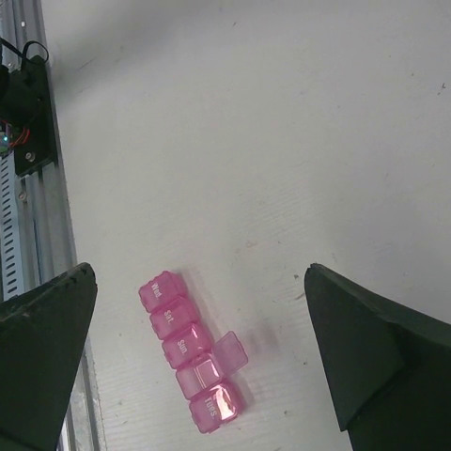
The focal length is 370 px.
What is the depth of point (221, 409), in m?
0.30
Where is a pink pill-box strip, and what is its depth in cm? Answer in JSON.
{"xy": [204, 364], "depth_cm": 31.5}
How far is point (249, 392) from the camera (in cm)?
31.4
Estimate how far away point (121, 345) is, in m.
0.38
